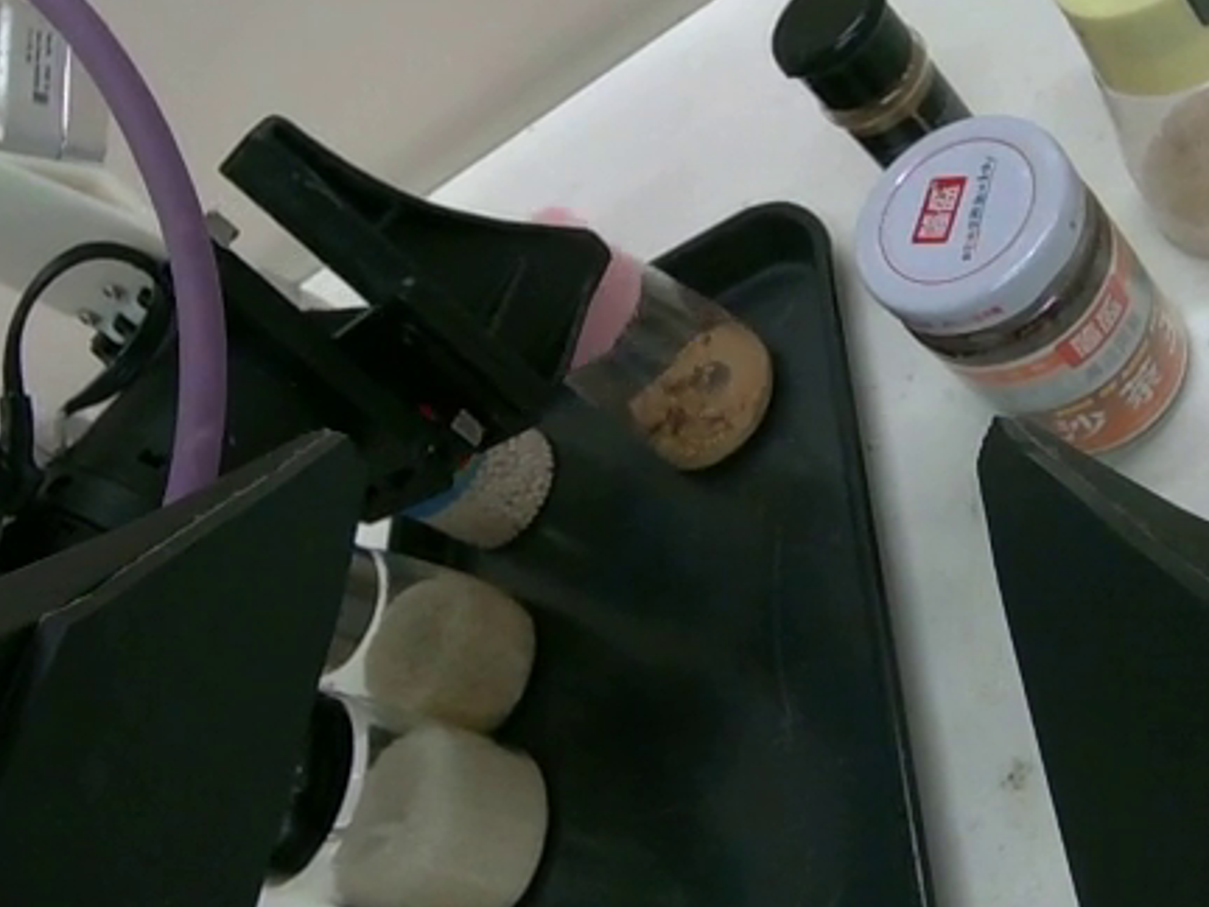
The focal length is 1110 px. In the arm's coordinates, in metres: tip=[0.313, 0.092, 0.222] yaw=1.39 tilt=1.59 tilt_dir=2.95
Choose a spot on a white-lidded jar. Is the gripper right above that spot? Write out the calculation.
White-lidded jar: at (1022, 284)
Where the gripper would land: (1199, 804)
Gap right in the picture ~ 0.019 m, ignoring height (the point only appears left of the landing spot because of the viewpoint)
Gap up in the picture ~ 0.097 m
Picture right, in the arm's axes = (cos(yaw), sin(yaw)) = (cos(1.39), sin(1.39)) = (0.180, 0.984)
Picture up, in the arm's axes = (-sin(yaw), cos(yaw)) = (-0.984, 0.180)
Move = gap right * picture right + gap up * picture up = 0.019 * (0.180, 0.984) + 0.097 * (-0.984, 0.180) = (-0.092, 0.036) m
New position = tip + move = (0.313, 0.092) + (-0.092, 0.036) = (0.221, 0.128) m
Length of the move = sqrt((-0.092)**2 + 0.036**2) = 0.099 m
Lined up (within 0.02 m)? 0.099 >= 0.02, so no
